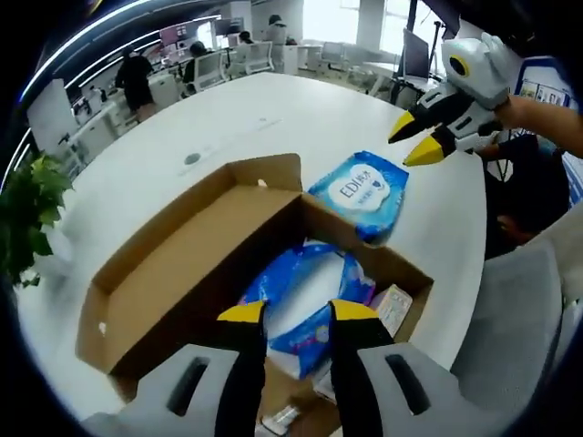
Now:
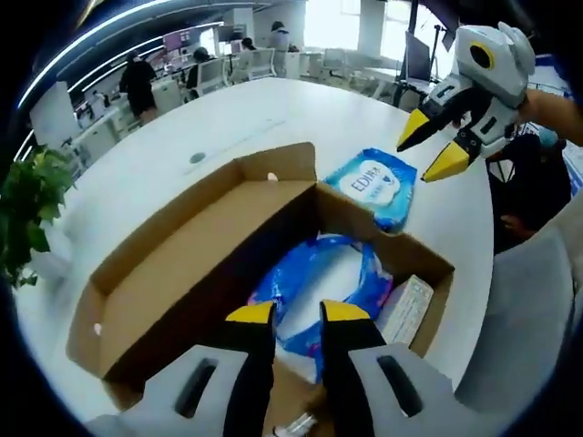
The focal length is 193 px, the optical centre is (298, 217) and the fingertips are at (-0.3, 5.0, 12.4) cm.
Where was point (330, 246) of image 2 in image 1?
[314, 254]
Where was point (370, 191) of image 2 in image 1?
[358, 197]
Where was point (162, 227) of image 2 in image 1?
[159, 230]
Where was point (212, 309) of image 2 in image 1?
[207, 310]
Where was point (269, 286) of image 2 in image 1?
[257, 290]
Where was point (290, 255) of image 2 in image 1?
[276, 261]
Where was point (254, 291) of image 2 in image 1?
[244, 294]
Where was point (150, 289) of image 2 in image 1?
[151, 290]
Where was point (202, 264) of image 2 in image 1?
[198, 268]
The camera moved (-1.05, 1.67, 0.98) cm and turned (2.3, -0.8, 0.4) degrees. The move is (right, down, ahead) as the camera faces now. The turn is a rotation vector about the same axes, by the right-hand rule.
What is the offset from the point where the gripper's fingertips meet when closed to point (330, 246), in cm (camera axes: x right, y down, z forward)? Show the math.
In image 1: (314, 254)
Lens distortion: small
Corrected for the turn = (314, 254) rotated by (-2.3, 0.8, -0.4) degrees = (317, 262)
Parallax in y = 262 - 246 = 16 px
Pixels from centre = 262 - 217 = 45 px
Depth = (focal length × move down - pixels from centre × move ahead) / parallax = (193 × 1.67 - 45 × 0.98) / 16 = (322.31 - 44.1) / 16 = 278.21 / 16 = 17.4 cm
Right of the camera = (x - centre x) × depth / focal length = (330 - 298) × 17.4 / 193 = 2.9 cm
Down from the camera = (y - centre y) × depth / focal length = (246 - 217) × 17.4 / 193 = 2.6 cm
Offset = (right, down, depth) - fingertips = (2.9, 2.6, 17.4) - (-0.3, 5.0, 12.4) = (3.2, -2.4, 5.0) cm
If I closed now, would that point be between the fingertips? no
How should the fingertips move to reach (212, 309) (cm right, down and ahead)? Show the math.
In image 1: (207, 310)
Lens distortion: too large to triangulate
Estimated depth ≈ 13.6 cm
Right of the camera ≈ -7.2 cm
Down from the camera ≈ 7.8 cm
Offset = (right, down, depth) - fingertips = (-7.2, 7.8, 13.6) - (-0.3, 5.0, 12.4) = (-6.9, 2.8, 1.2) cm
If I closed now, would that point be between the fingertips? no
